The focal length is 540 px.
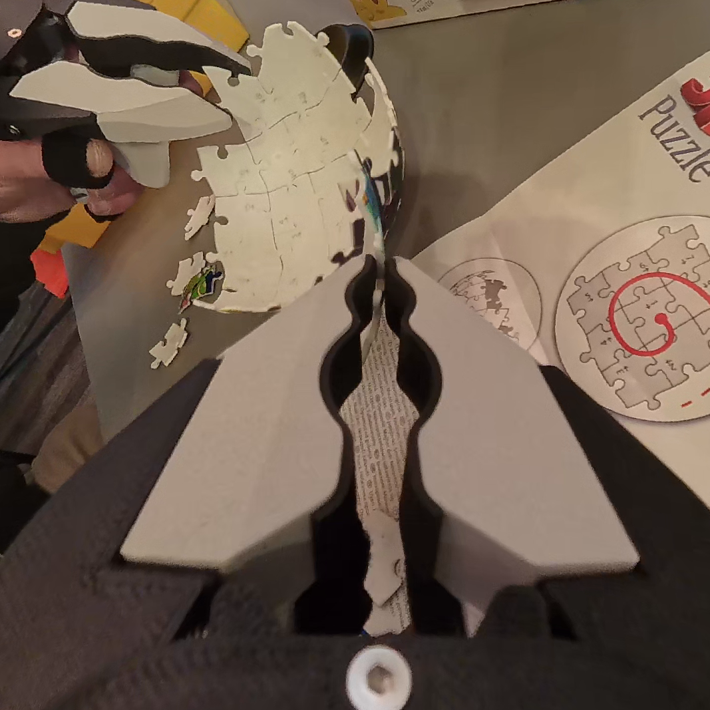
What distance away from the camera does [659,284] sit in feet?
0.516

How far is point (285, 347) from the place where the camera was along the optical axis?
10.0 centimetres

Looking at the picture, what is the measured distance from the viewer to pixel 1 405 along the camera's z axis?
119.55 inches

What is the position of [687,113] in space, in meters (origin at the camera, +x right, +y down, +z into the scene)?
(0.110, -0.081, 0.166)

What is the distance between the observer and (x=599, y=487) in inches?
2.90

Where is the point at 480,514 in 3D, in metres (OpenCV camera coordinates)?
(0.016, 0.020, 0.071)

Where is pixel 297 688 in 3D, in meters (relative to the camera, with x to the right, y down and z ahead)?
(-0.005, 0.030, 0.052)

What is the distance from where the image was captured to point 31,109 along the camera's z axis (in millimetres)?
232

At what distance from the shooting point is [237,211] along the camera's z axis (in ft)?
0.849

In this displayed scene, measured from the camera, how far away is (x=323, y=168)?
0.227 meters

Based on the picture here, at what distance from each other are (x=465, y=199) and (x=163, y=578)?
19.6cm

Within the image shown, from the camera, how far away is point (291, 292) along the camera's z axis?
0.752 feet

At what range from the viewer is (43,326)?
3.040m
